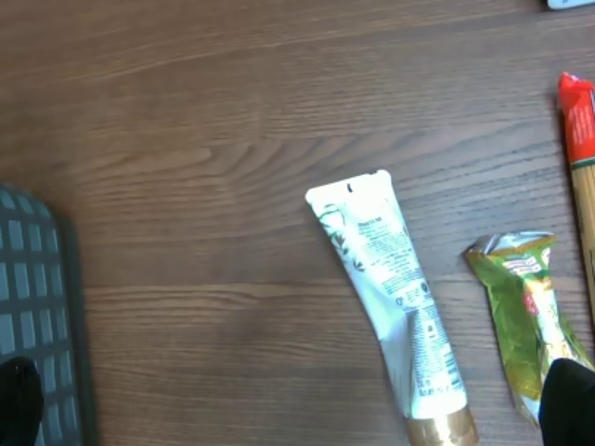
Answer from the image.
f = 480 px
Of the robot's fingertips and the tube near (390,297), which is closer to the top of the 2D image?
The tube near (390,297)

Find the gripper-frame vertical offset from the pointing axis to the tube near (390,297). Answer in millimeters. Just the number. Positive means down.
+132

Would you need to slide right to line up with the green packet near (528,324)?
Yes

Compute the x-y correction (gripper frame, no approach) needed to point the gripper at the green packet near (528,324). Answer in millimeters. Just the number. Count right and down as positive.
[+167, +135]

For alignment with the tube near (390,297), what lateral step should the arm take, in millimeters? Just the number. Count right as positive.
+78

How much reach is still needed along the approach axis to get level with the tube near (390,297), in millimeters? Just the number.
214

